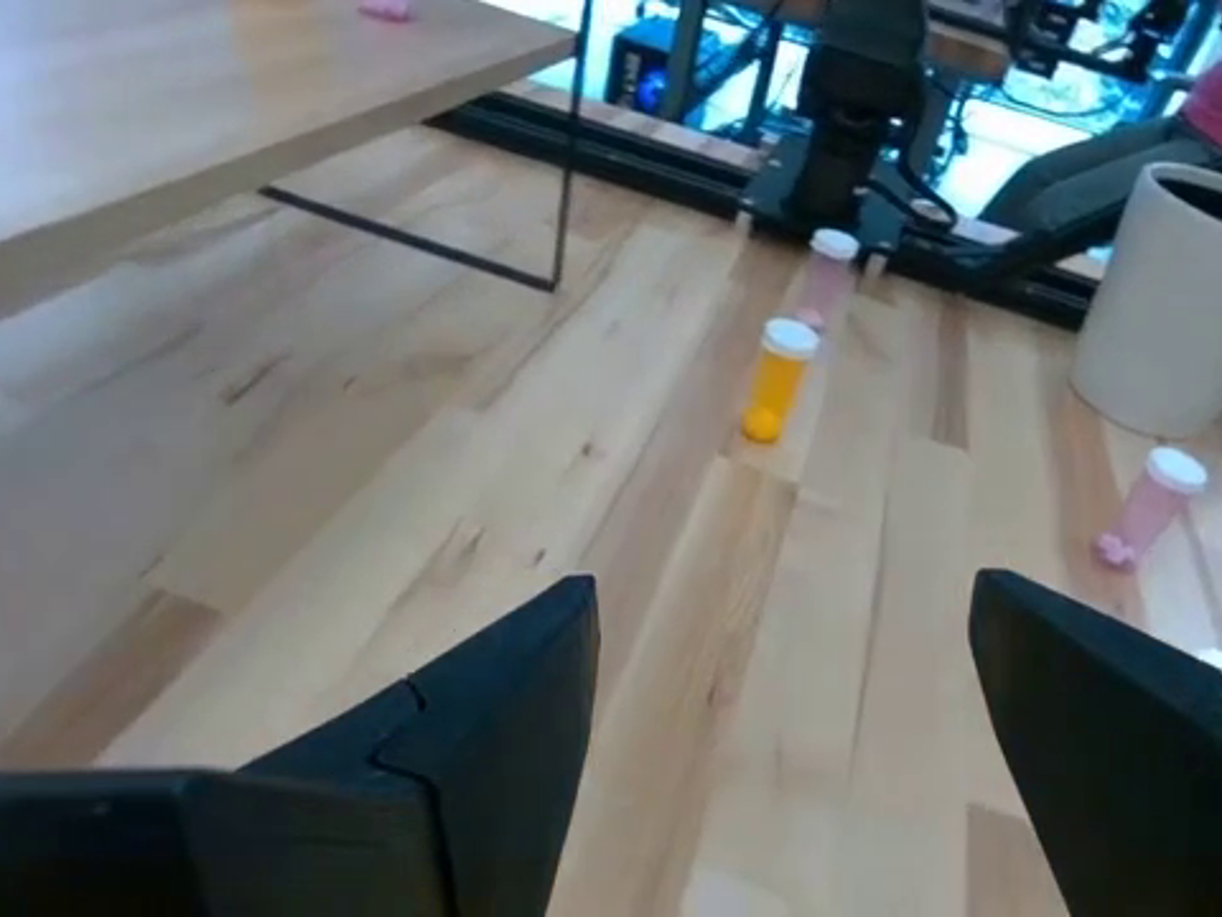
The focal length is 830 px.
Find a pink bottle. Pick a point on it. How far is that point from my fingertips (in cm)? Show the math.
Where the fingertips would meet: at (784, 610), depth ≈ 11.0 cm
Pink bottle: at (1172, 482), depth ≈ 38.4 cm
Forward = object depth - fingertip depth = 38.4 - 11.0 = 27.4 cm
Right of the fingertips ≈ 20.7 cm
Down from the fingertips ≈ -1.1 cm
Distance = sqrt(forward^2 + right^2 + down^2) = sqrt(27.4^2 + 20.7^2 + (-1.1)^2) = 34.4 cm
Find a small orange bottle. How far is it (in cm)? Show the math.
Position in the image: (787, 334)
Opposite edges: (756, 441), (795, 323)
Apparent size = sqrt((795 - 756)^2 + (441 - 323)^2) = 124 px
Physical size ≈ 6.5 cm
Distance = focal length * physical size / apparent size = 830 * 6.5 / 124 = 43.5 cm
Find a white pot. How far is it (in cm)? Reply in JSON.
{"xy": [1213, 294], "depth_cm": 46.9}
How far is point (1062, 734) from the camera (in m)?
0.084
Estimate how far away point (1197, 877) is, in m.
0.065
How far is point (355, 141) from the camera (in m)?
0.275
